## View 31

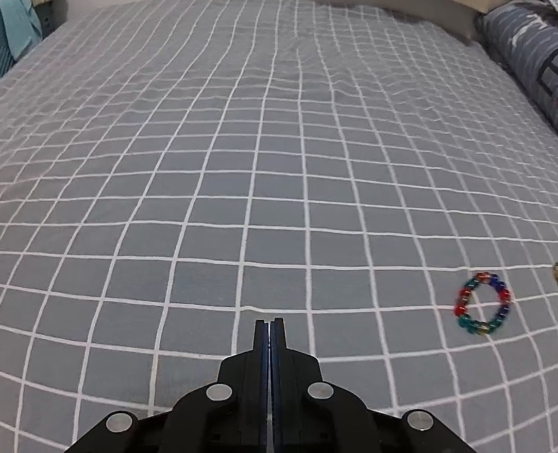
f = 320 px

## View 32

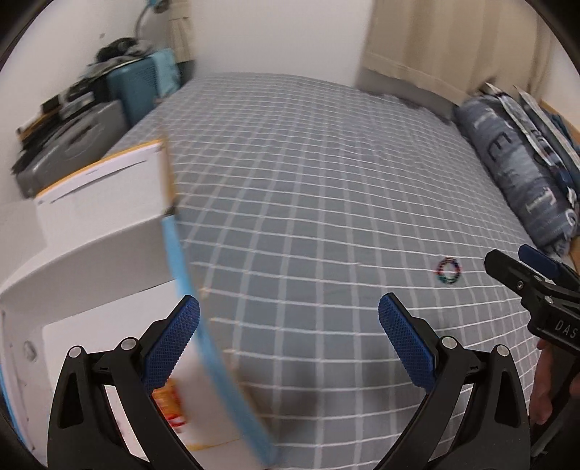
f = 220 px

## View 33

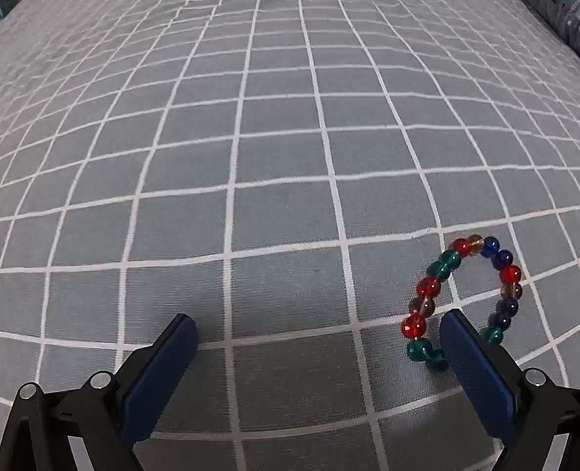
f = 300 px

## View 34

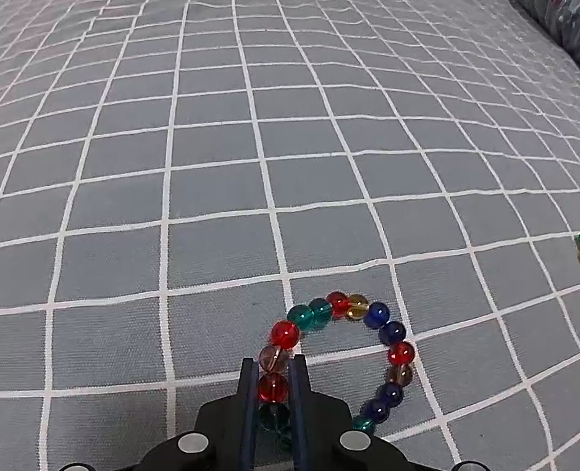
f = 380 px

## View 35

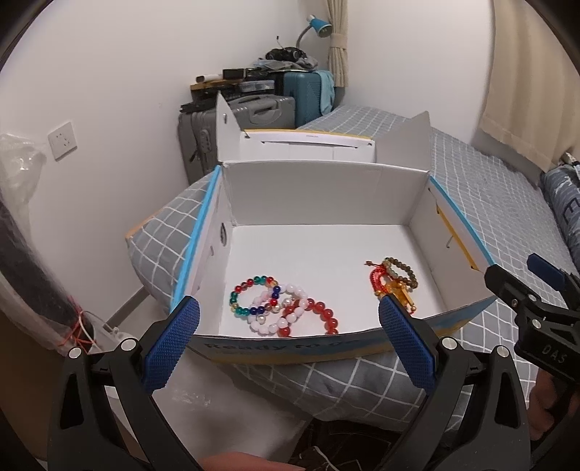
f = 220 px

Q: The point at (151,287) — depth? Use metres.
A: roughly 0.329 metres
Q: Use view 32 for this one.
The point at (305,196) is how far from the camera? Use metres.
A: roughly 0.418 metres
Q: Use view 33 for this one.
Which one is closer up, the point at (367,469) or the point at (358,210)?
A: the point at (367,469)
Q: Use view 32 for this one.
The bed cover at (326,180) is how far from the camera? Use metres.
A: roughly 0.462 metres
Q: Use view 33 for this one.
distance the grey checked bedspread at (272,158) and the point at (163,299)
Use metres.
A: roughly 0.088 metres
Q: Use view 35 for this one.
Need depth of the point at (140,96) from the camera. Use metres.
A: roughly 0.506 metres
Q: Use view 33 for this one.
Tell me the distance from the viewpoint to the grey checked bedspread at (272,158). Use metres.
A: roughly 0.154 metres
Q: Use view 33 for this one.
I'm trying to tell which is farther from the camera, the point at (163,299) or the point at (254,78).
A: the point at (254,78)
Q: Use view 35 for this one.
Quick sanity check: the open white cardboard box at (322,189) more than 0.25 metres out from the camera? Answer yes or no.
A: yes
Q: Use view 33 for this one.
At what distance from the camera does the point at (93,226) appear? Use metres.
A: roughly 0.133 metres
